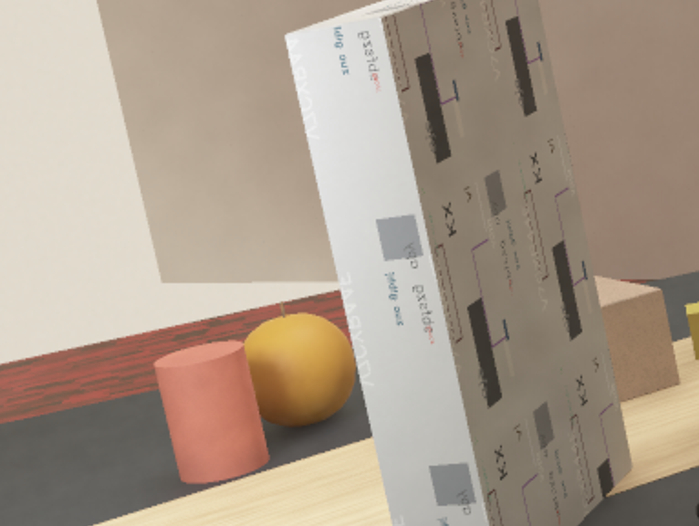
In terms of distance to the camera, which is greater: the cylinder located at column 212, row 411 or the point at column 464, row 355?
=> Measured from the camera, the farther of the cylinder located at column 212, row 411 and the point at column 464, row 355 is the cylinder located at column 212, row 411.
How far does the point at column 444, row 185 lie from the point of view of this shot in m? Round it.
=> The camera is separated from the point at column 444, row 185 by 1.1 m.
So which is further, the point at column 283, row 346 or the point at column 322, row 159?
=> Of the point at column 283, row 346 and the point at column 322, row 159, the one sitting further away is the point at column 283, row 346.
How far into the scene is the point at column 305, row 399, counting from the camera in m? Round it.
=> From the lens, the point at column 305, row 399 is about 1.5 m away.
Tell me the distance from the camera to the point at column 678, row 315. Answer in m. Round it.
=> The distance from the camera to the point at column 678, row 315 is 1.6 m.
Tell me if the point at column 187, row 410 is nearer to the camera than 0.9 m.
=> No
